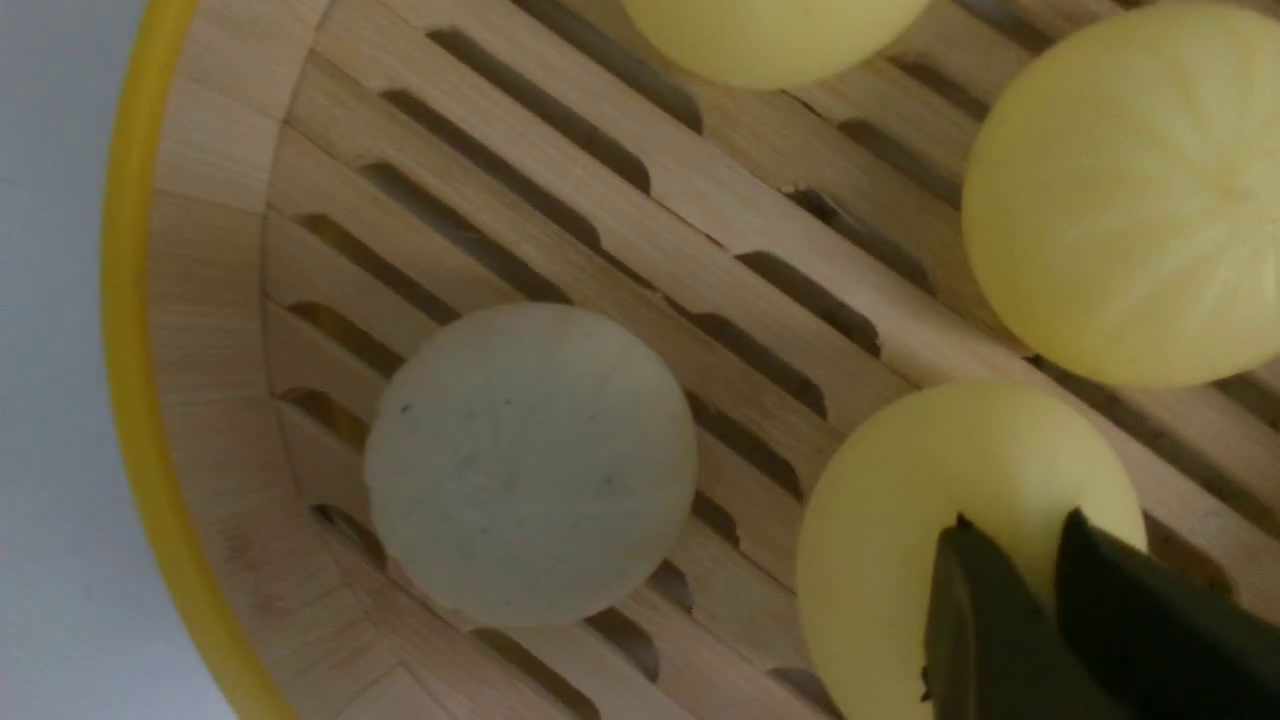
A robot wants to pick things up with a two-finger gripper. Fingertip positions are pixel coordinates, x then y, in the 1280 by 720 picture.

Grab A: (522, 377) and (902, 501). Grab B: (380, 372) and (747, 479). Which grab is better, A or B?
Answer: B

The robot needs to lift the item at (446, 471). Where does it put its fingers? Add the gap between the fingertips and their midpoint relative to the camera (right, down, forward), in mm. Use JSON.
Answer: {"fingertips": [[474, 256], [636, 654]], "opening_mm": 75, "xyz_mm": [-18, 13, 158]}

